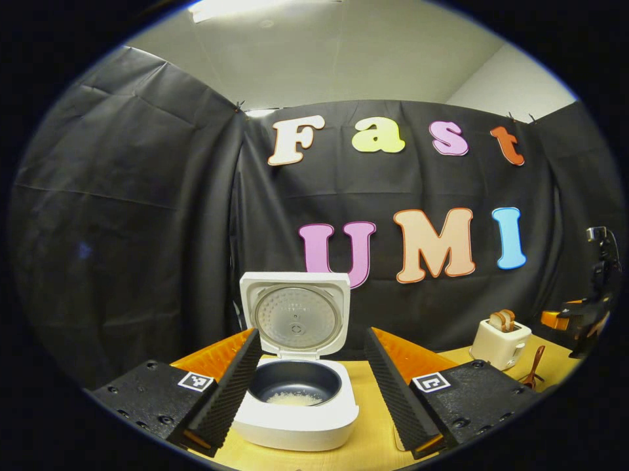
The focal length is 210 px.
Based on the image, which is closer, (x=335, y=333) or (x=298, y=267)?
(x=335, y=333)

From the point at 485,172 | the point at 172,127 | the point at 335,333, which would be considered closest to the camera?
the point at 335,333

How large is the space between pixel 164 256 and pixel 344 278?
0.54 metres

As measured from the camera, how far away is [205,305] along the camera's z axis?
663 mm

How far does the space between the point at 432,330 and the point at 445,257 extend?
0.33m

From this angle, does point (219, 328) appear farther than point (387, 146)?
No

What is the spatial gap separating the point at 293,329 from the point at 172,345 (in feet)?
1.44

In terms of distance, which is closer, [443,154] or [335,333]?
[335,333]

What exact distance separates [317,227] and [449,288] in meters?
0.58

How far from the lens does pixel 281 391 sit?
363 mm

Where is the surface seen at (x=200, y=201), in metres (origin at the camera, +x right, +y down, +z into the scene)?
(-0.437, -0.151, 0.708)

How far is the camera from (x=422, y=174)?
2.333ft

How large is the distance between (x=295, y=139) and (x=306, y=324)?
0.91 metres

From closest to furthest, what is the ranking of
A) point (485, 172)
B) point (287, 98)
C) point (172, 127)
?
point (172, 127) → point (485, 172) → point (287, 98)

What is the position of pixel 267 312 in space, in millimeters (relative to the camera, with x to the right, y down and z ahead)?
(-104, 195, 430)

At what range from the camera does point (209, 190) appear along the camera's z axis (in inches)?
29.90

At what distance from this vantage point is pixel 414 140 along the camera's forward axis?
736mm

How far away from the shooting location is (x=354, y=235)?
29.91 inches

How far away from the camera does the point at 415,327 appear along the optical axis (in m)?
0.67

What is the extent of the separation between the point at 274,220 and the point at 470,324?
97.2cm

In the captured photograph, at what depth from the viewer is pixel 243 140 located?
96.2 centimetres

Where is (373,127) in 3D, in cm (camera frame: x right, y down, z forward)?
(26.7, -56.1, 81.0)

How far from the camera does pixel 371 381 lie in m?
0.45
